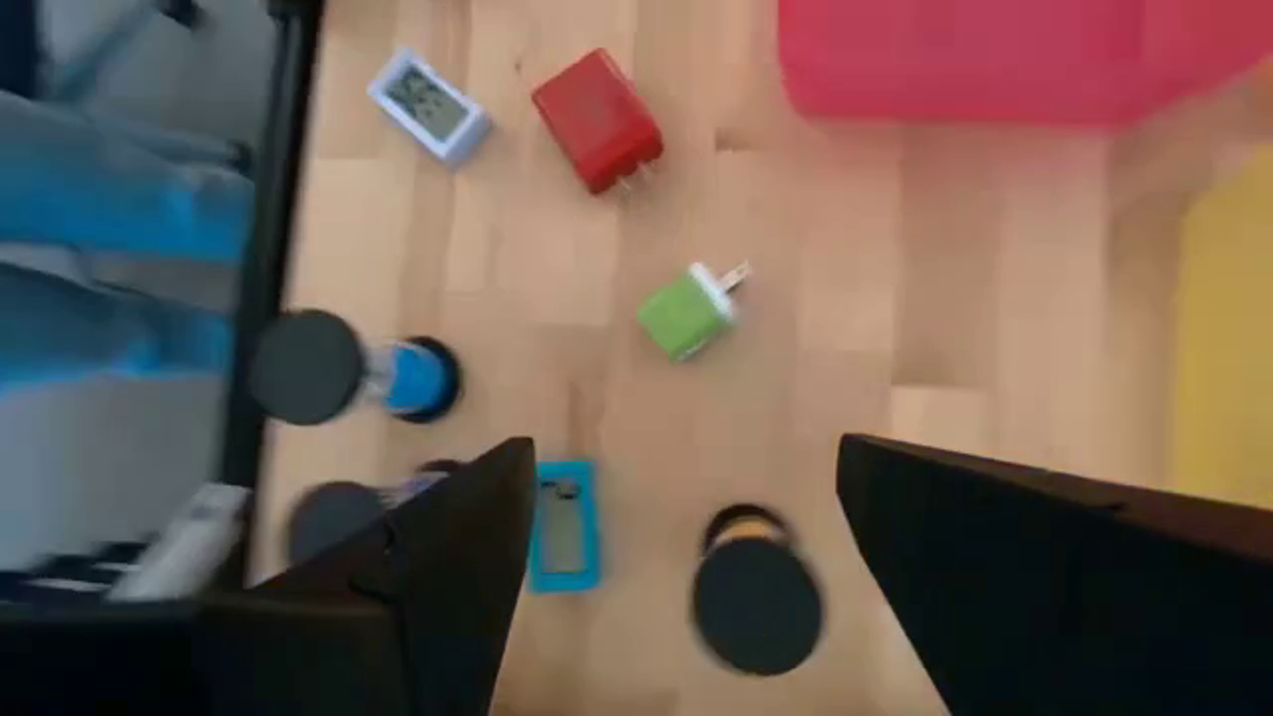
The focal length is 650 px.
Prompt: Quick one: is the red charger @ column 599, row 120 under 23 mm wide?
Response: No.

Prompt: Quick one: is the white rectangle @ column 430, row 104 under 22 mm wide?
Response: No.

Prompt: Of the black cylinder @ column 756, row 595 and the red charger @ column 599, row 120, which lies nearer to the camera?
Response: The black cylinder.

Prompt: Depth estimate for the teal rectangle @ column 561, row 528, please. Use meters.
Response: Approximately 0.314 m.

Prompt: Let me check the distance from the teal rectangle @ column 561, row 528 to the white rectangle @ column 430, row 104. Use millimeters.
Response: Approximately 233 mm.

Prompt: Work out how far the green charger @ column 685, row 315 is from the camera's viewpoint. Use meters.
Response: Approximately 0.297 m.

